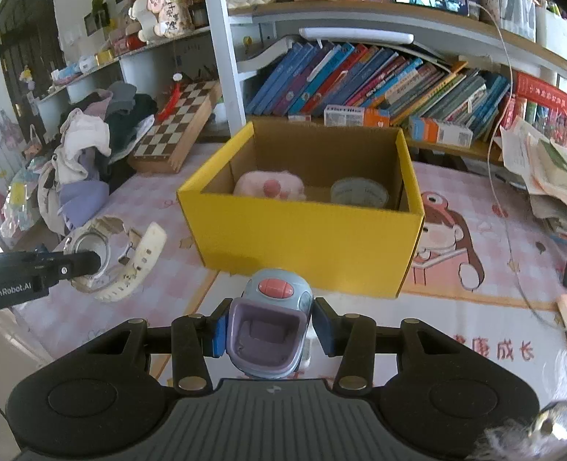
> Any idea how far the pink plush at 270,186 is from the box at 307,244? Use a full sentence.
Measured in 3D, the distance from the pink plush at 270,186 to the box at 307,244 is 116 mm.
> Compare the depth of the box at 307,244 and the pink plush at 270,186; which is closer to the camera? Use a full sentence.
Weighing the box at 307,244 against the pink plush at 270,186 for camera distance, the nearer is the box.
> Estimate depth: the pink button at 276,288. Use a full sentence.
From the viewpoint of this photo, the pink button at 276,288 is 119 mm away.
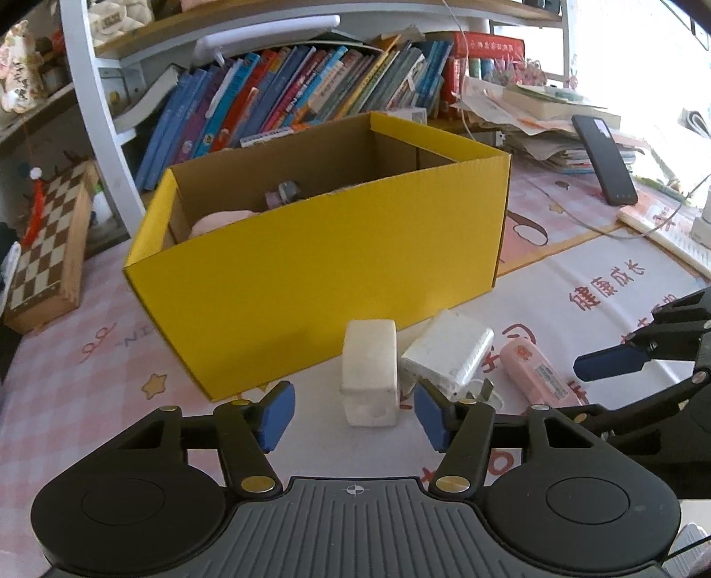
> Any idea how far the black phone at 605,160 is from the open yellow cardboard box at 328,267? Use a full sentence.
Measured in 3D, the distance from the black phone at 605,160 to the open yellow cardboard box at 328,267 is 483 mm.
> Compare the depth of the black phone at 605,160 and the open yellow cardboard box at 328,267; which is closer to the camera? Use a full sentence.
Weighing the black phone at 605,160 against the open yellow cardboard box at 328,267 for camera distance, the nearer is the open yellow cardboard box.
> Estimate depth: pixel 612,391. Use a full sentence.
From the viewpoint of this photo, pixel 612,391 is 175 mm away.
